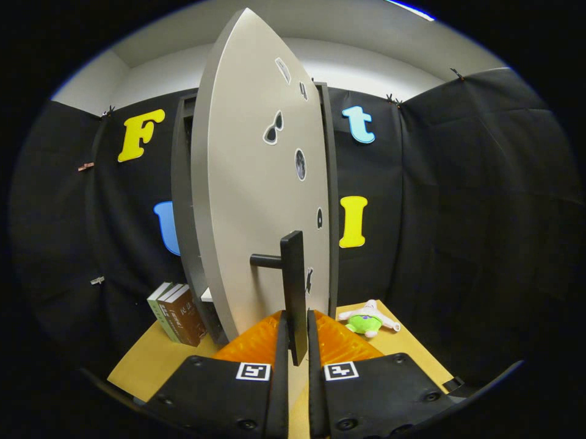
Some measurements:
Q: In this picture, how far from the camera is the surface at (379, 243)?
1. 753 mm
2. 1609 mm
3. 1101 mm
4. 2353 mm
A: 3
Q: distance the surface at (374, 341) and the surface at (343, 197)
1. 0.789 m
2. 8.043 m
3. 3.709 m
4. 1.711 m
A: 1
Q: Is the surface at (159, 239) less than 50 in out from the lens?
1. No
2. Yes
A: 2
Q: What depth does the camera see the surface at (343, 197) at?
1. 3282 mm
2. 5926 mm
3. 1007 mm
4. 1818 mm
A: 3
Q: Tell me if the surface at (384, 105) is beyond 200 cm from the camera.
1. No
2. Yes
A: 1
